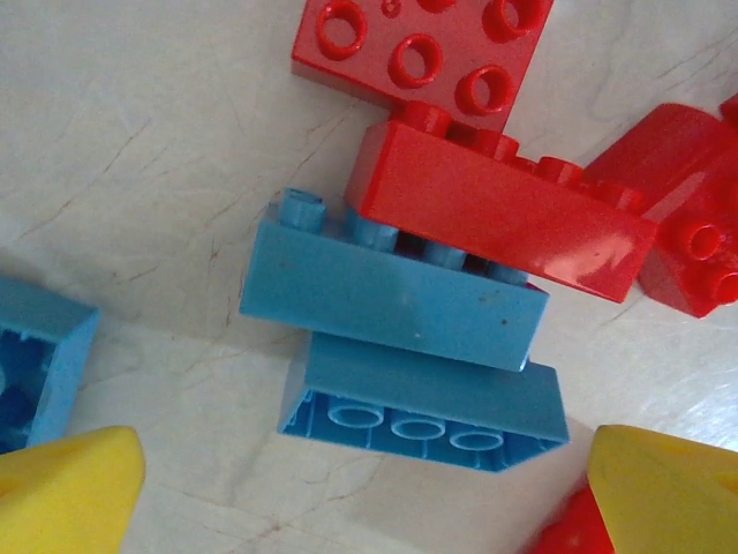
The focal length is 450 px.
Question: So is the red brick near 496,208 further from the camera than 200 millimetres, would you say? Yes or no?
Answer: no

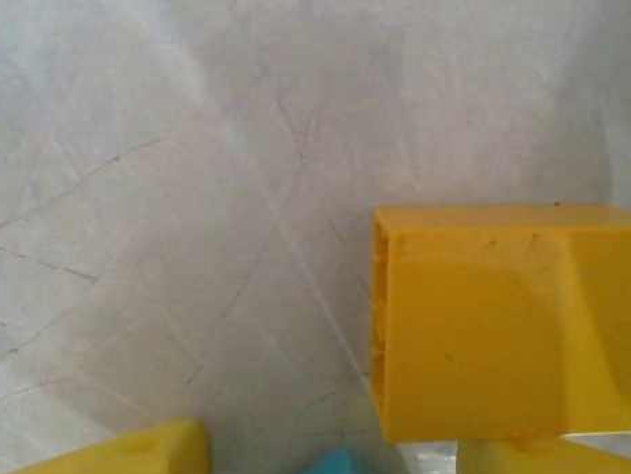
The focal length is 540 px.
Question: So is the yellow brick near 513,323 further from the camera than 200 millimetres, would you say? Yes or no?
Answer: no

